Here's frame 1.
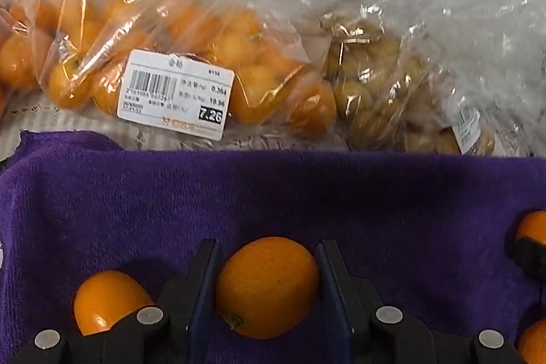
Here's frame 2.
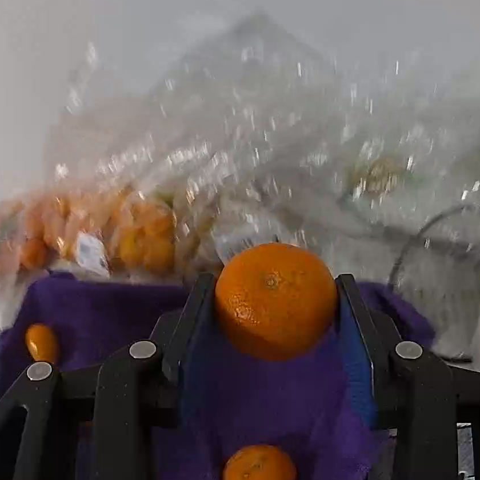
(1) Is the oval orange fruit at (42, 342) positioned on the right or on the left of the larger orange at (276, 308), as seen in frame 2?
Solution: left
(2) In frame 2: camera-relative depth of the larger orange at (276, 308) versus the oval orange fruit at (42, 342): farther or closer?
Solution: closer
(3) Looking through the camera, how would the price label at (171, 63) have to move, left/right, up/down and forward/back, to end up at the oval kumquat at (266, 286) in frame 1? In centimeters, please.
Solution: 4.7 to the right, 8.6 down, 6.5 back
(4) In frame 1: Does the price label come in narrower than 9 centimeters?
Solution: Yep.
